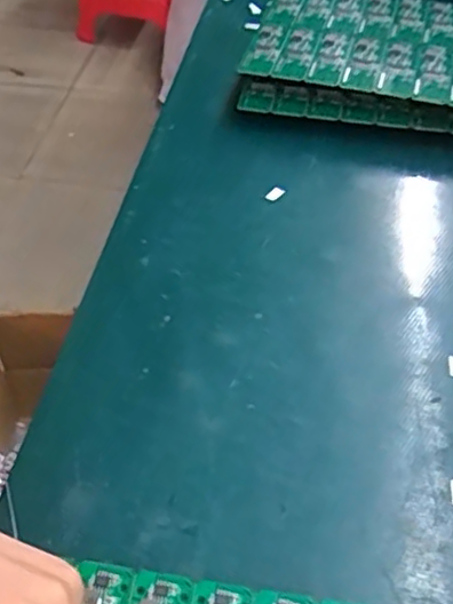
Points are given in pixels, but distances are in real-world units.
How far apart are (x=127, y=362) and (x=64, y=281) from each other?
42.32 inches

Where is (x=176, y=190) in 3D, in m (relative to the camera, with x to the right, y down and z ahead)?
(-0.030, -0.065, 0.408)

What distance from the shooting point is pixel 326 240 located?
386 mm

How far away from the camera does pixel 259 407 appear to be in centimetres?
30.9

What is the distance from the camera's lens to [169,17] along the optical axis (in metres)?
1.671

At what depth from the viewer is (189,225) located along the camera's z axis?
15.28 inches

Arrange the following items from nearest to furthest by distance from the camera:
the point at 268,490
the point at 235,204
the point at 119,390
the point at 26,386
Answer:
the point at 268,490 < the point at 119,390 < the point at 235,204 < the point at 26,386

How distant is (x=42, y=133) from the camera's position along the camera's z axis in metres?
1.619

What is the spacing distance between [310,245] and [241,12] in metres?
0.259

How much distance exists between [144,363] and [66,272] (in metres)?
1.085

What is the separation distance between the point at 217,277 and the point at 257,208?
62mm

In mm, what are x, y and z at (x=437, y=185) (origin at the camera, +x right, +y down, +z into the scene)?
(123, -68, 426)

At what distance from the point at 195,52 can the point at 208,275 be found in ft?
0.723

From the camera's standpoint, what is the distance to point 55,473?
282 millimetres

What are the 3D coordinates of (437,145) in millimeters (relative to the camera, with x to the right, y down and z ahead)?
(129, -96, 447)

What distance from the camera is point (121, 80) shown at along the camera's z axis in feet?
5.595

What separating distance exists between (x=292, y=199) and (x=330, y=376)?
0.126m

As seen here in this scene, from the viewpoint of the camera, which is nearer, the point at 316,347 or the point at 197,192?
the point at 316,347

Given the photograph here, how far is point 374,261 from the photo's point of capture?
377 mm

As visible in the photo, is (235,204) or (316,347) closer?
(316,347)

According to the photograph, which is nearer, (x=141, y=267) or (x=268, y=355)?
(x=268, y=355)

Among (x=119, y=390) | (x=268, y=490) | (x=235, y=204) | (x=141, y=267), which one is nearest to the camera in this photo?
(x=268, y=490)

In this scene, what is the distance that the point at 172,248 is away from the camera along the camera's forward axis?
1.226 feet
